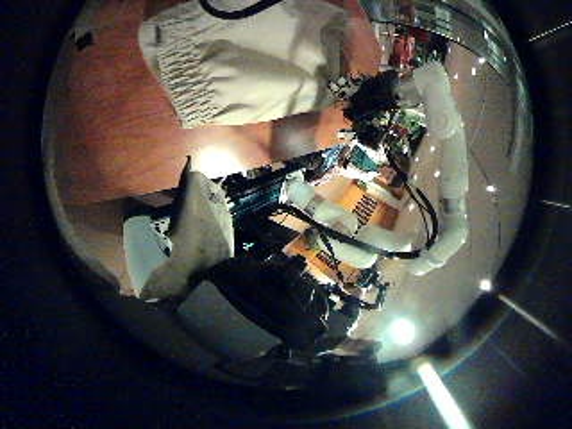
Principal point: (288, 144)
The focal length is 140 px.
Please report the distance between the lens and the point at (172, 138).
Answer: The camera is 167 millimeters from the point at (172, 138).
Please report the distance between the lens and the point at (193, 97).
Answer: The camera is 124 millimeters from the point at (193, 97).
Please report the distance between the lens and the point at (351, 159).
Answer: The camera is 1256 millimeters from the point at (351, 159).
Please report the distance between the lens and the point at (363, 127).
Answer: The camera is 369 millimeters from the point at (363, 127).
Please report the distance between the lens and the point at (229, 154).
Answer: The camera is 257 millimeters from the point at (229, 154).
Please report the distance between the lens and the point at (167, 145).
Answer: The camera is 164 millimeters from the point at (167, 145).
